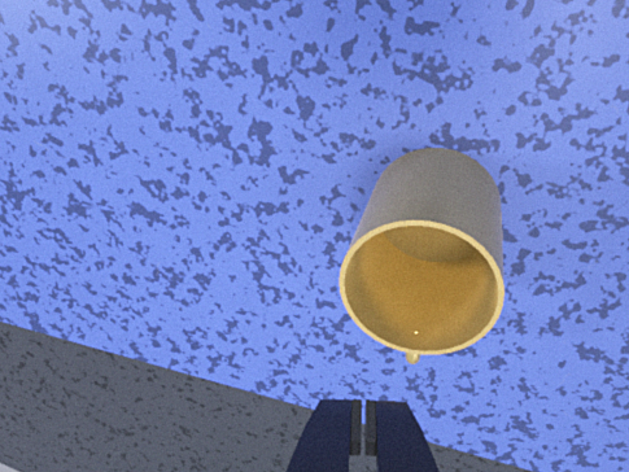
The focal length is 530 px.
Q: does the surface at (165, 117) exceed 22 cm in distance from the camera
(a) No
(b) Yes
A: b
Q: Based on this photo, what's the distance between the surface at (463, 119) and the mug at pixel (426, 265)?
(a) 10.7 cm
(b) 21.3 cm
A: a
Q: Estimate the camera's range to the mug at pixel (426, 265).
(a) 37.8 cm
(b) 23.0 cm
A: a
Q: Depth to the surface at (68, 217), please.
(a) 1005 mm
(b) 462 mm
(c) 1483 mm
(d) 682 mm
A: b
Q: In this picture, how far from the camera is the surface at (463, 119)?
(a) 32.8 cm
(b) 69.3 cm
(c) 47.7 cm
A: a
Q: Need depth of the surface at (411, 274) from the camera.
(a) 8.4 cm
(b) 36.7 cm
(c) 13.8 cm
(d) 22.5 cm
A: b
